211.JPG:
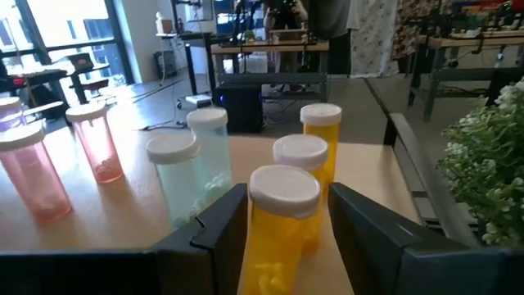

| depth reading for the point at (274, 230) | 9 cm. |
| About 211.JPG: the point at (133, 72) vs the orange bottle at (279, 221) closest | The orange bottle at (279, 221). |
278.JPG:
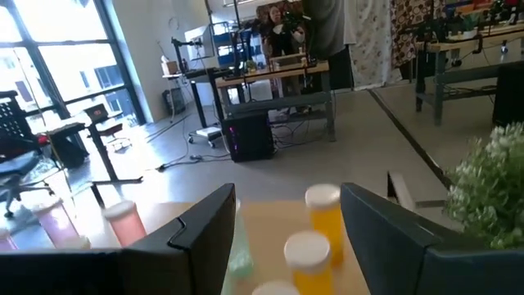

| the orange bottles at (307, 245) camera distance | 16 cm. |
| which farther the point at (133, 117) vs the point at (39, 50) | The point at (133, 117). |
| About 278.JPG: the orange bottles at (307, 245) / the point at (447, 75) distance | 326 cm. |
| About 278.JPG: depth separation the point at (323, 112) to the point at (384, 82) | 138 cm. |
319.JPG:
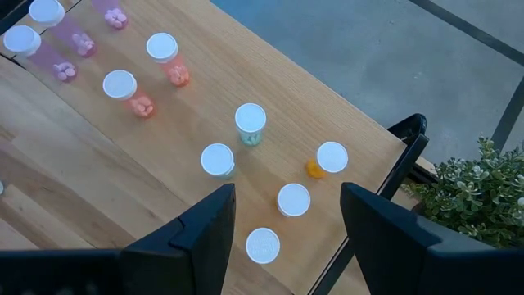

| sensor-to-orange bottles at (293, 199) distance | 21 cm. |
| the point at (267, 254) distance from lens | 20 cm. |
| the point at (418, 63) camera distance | 147 cm. |
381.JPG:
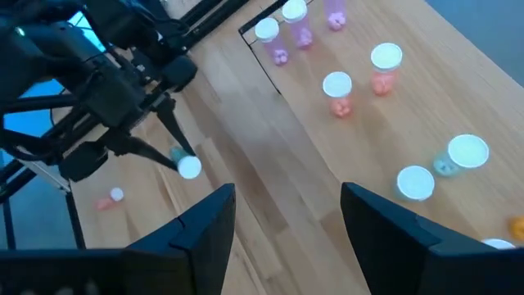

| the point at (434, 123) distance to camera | 27 cm. |
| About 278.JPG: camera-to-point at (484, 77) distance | 261 cm. |
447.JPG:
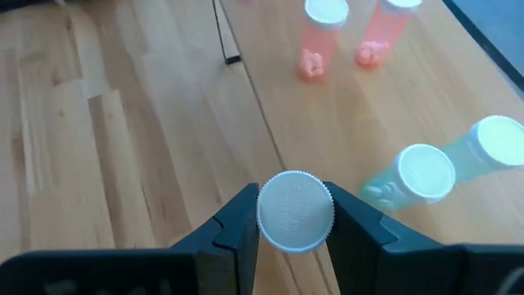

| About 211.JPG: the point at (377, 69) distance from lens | 460 cm. |
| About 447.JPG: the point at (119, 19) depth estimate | 42 cm. |
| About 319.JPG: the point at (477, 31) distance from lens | 155 cm. |
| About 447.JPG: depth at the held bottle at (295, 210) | 9 cm. |
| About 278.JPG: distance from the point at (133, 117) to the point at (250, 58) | 253 cm. |
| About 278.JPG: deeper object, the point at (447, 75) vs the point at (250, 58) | The point at (250, 58). |
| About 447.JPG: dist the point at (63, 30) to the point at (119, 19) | 9 cm. |
